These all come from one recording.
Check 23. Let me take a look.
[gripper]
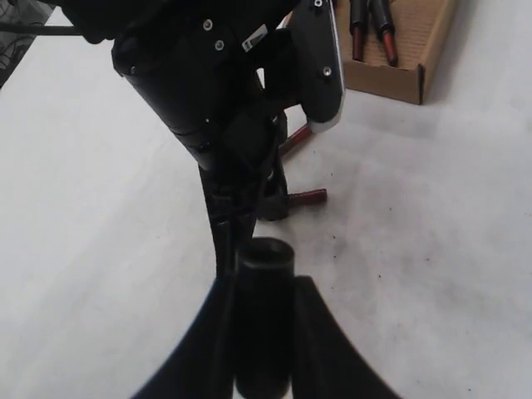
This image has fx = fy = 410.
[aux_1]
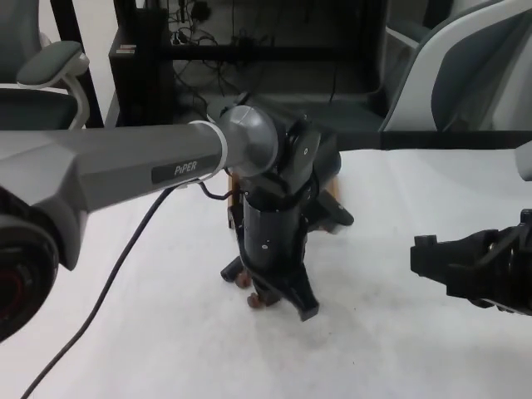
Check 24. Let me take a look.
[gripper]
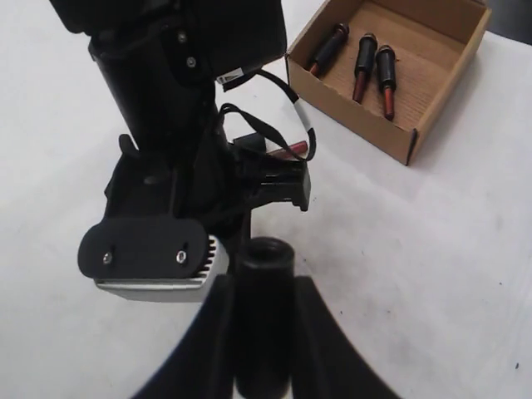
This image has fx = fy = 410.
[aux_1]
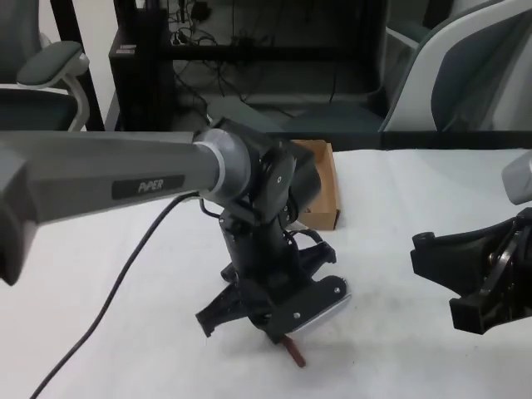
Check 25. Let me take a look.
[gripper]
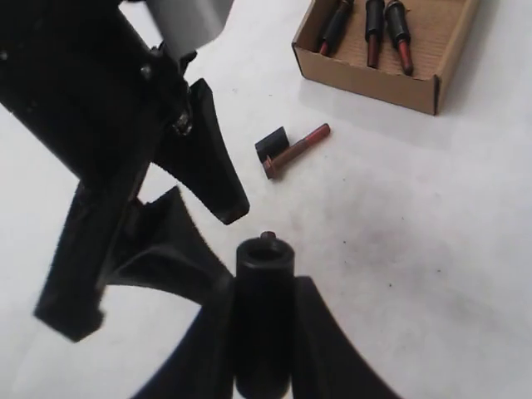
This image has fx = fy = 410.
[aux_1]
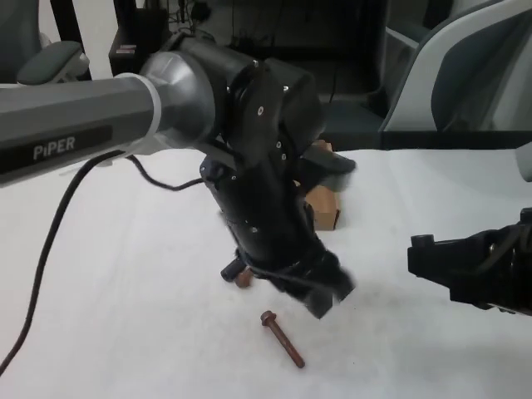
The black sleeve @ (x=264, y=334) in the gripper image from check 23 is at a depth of 99 mm.
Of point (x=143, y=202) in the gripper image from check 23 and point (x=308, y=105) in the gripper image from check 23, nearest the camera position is point (x=308, y=105) in the gripper image from check 23.
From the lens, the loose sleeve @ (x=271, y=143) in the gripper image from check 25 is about 365 mm away.
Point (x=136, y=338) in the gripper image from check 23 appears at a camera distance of 334 mm.
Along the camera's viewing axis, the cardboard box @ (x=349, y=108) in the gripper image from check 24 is 338 mm out.
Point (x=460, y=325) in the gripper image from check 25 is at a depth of 262 mm.
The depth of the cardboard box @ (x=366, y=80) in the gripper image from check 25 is 355 mm.
